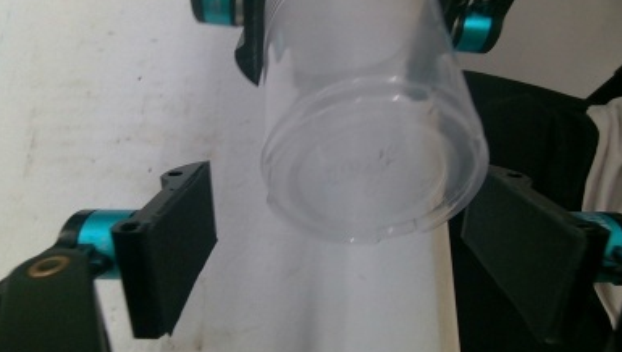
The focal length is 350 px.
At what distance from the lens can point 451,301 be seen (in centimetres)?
21.4

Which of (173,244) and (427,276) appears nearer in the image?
(173,244)

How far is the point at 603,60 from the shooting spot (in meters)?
1.082

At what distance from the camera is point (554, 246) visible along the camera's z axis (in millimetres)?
77

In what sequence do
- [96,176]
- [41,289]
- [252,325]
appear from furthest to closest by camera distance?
1. [96,176]
2. [252,325]
3. [41,289]

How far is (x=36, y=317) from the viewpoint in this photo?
0.179ft

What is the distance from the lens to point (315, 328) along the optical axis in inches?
8.04

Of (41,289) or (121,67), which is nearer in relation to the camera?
(41,289)

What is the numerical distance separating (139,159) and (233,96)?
75 millimetres

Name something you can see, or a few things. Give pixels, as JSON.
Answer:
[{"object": "clear plastic cup", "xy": [370, 138]}]

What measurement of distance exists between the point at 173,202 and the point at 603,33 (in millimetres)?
1483

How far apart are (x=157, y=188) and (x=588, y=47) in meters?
1.363

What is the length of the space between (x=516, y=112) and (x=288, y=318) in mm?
325

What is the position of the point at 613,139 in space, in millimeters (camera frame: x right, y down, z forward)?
(318, -38, 368)

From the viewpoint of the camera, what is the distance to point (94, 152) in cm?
22.8

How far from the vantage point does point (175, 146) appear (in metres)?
0.232

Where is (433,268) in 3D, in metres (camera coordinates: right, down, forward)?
(0.077, 0.058, 0.218)

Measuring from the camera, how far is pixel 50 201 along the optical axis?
0.714ft
